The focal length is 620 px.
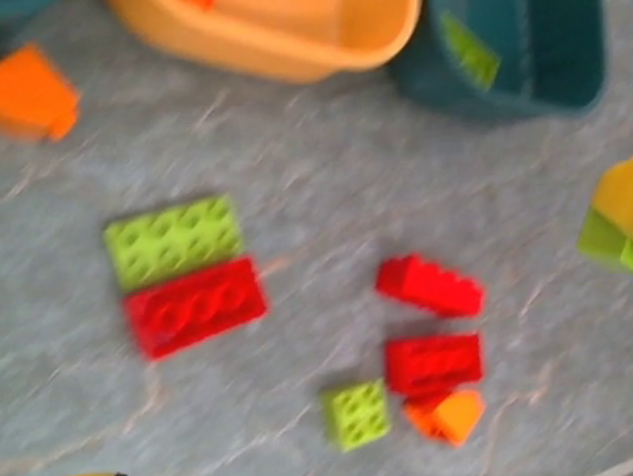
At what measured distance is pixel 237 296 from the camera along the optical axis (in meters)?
0.32

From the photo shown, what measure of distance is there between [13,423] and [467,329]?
0.909ft

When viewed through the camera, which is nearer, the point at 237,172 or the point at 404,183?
the point at 237,172

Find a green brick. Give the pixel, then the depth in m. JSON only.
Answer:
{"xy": [610, 234], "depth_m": 0.229}

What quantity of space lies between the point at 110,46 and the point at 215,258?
11.6 centimetres

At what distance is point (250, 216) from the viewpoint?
0.35 m

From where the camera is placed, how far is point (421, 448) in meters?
0.39

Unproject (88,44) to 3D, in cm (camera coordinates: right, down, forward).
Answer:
(-11.0, -9.3, 31.5)

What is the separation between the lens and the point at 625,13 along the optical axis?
0.56 m

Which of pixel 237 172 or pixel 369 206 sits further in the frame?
pixel 369 206

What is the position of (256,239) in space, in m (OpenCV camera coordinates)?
(-0.032, 0.001, 0.347)

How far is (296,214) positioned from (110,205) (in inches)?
4.02

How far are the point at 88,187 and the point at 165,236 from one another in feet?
0.14

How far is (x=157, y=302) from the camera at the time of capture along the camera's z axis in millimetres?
296

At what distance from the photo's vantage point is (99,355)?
11.75 inches

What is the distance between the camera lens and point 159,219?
30.9 centimetres

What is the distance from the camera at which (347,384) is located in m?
0.36

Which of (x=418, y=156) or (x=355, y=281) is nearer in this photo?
(x=355, y=281)

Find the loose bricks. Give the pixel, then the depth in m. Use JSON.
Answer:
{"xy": [197, 305], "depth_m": 0.306}
